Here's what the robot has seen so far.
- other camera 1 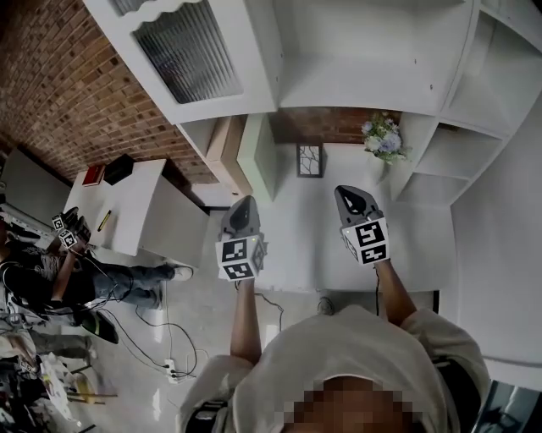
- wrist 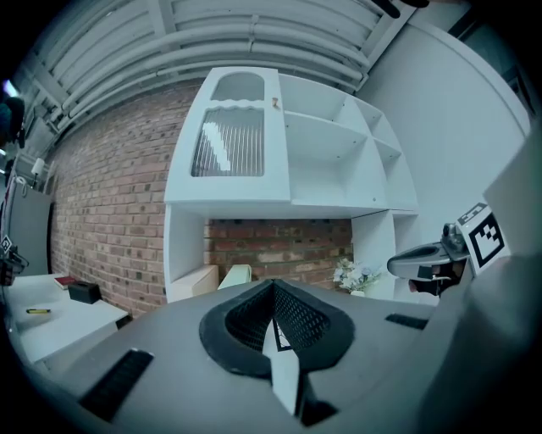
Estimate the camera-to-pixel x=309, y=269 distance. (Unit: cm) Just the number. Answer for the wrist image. 59.7
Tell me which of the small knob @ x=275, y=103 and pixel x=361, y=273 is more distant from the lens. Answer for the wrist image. pixel x=361, y=273
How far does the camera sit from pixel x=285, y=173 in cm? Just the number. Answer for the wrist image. 30.0
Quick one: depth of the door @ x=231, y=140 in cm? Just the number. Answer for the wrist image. 30.4
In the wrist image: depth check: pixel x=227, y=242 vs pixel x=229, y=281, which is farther pixel x=227, y=242
